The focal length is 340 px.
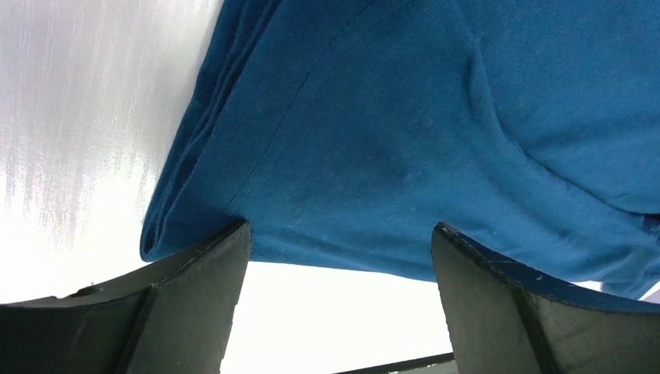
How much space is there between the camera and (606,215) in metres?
0.244

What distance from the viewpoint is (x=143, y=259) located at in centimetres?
13.9

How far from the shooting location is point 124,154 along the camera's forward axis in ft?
0.363

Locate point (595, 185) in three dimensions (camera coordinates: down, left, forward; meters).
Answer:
(-0.001, -0.172, 0.220)

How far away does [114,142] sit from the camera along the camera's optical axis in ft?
0.350

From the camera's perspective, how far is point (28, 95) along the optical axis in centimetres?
9.1

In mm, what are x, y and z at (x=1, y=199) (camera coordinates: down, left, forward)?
(4, 107, 107)

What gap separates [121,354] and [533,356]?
0.084 meters

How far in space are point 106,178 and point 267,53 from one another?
0.070 m

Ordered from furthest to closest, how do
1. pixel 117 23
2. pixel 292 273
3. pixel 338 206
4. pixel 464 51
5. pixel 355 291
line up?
pixel 355 291 > pixel 292 273 > pixel 338 206 > pixel 464 51 > pixel 117 23

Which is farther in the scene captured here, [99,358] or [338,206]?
[338,206]

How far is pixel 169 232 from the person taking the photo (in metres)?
0.131

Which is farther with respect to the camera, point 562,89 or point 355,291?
point 355,291

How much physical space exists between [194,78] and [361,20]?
0.056 meters

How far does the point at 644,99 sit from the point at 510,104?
0.088 metres

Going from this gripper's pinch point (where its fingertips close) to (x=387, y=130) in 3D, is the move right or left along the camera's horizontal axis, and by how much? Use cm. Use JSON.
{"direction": "right", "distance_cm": 2.1}

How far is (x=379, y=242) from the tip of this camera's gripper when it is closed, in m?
0.048

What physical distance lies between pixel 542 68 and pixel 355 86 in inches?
3.41

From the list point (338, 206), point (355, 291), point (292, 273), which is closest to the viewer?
point (338, 206)

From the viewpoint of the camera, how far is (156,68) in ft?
0.317

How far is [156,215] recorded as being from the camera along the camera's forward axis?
5.05 inches

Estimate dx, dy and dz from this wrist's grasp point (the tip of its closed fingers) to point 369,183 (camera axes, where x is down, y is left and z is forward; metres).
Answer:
(-0.021, -0.015, 0.005)

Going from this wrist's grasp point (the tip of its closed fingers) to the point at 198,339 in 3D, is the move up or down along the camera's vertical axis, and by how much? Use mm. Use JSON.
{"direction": "down", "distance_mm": 26}

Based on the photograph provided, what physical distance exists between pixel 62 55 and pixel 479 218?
20.3cm

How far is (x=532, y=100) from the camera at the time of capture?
0.510 ft

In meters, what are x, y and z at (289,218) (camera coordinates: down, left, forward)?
(0.014, 0.021, 0.150)

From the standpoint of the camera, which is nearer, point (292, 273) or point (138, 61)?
point (138, 61)
